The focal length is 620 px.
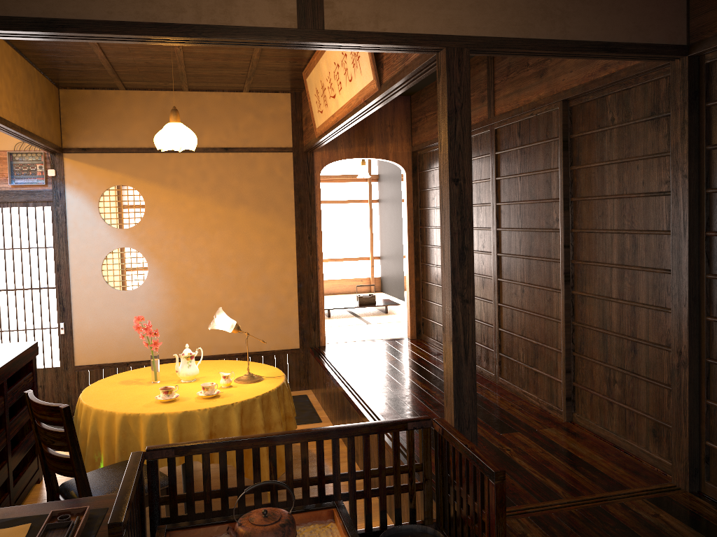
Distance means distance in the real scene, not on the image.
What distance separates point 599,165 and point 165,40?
2.44m

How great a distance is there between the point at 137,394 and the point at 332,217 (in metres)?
11.3

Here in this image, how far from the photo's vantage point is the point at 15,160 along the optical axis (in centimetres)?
566

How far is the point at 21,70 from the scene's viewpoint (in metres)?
4.58

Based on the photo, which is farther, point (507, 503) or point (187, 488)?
point (507, 503)

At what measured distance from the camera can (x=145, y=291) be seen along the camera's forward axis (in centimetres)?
599

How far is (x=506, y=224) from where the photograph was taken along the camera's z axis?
460 centimetres

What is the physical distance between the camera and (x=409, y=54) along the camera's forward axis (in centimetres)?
298

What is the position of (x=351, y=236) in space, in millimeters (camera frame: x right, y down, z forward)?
(-162, -339, 15128)

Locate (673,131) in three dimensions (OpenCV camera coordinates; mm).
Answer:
(1464, -552, 2881)

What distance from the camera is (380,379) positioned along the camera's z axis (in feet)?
16.6

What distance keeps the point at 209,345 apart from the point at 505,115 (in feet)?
11.8

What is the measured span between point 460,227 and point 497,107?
7.74 ft

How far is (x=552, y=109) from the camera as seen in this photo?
3.90 m

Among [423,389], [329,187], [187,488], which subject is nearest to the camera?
[187,488]

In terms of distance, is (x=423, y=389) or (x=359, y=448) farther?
(x=423, y=389)

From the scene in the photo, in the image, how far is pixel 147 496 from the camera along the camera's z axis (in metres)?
3.09

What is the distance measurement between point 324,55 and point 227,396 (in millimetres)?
2473

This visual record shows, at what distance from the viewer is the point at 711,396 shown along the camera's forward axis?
283 cm

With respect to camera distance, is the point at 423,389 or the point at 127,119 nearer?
the point at 423,389

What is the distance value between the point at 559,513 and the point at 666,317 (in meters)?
1.11

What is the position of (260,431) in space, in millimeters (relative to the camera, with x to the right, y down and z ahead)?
(-590, 1097, 3752)

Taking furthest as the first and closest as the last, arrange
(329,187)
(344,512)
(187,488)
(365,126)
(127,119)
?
(329,187), (365,126), (127,119), (187,488), (344,512)
